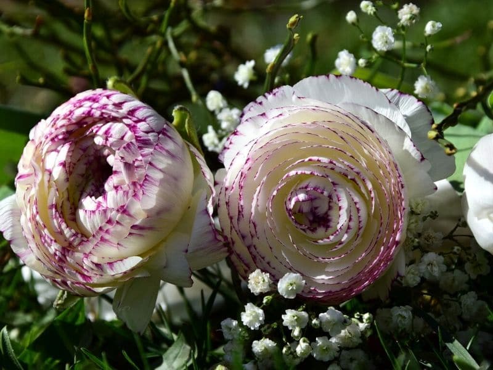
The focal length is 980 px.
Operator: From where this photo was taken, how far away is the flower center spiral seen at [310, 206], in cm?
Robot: Maybe 29 cm.
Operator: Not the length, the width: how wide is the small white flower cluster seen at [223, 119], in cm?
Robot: Approximately 1 cm.
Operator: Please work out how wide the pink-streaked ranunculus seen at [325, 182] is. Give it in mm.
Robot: Best guess: 74 mm.
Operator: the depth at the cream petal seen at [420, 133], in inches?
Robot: Roughly 12 in.
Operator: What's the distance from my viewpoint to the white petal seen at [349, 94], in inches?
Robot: Roughly 12 in.
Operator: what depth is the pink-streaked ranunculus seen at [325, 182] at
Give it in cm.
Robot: The pink-streaked ranunculus seen at [325, 182] sits about 29 cm away.
